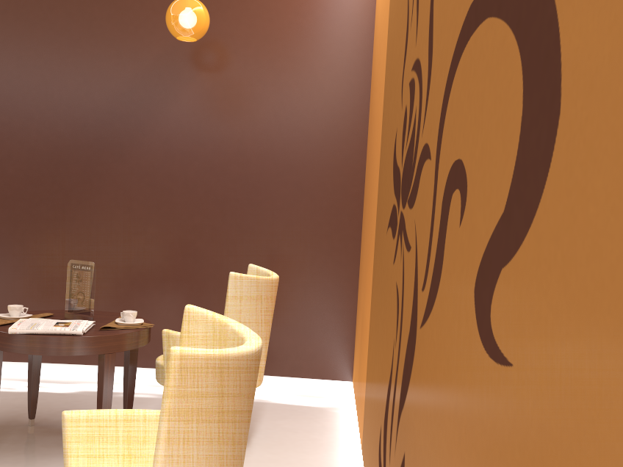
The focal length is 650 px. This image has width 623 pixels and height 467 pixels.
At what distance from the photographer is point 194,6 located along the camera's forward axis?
14.1ft

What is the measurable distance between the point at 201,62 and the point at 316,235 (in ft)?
5.24

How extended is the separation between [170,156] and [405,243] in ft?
10.9

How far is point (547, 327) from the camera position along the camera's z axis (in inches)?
27.4

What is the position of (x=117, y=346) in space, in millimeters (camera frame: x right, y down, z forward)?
(-984, 575, 3283)

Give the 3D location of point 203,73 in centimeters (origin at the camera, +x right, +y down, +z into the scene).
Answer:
(-83, -123, 497)

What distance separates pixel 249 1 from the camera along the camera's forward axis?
16.3 ft

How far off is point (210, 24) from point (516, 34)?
14.5 ft

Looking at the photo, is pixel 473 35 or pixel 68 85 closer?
pixel 473 35

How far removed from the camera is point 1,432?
3.69 metres

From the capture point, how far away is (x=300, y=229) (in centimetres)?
500

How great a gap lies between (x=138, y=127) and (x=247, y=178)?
922 millimetres

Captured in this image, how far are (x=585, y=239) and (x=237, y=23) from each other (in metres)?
4.73

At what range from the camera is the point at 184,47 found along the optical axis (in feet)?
16.3

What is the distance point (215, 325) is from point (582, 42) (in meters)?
1.54

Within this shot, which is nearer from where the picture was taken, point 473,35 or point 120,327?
point 473,35

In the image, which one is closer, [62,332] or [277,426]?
[62,332]

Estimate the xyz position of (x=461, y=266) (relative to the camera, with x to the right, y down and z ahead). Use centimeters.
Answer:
(27, 6, 116)

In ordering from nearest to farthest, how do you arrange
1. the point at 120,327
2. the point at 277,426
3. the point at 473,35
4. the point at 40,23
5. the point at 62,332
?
the point at 473,35 → the point at 62,332 → the point at 120,327 → the point at 277,426 → the point at 40,23

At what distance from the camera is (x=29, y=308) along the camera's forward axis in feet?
16.2

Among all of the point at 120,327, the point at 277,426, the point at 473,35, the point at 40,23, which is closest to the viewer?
the point at 473,35

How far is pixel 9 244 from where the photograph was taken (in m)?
4.89

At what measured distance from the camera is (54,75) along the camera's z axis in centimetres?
490
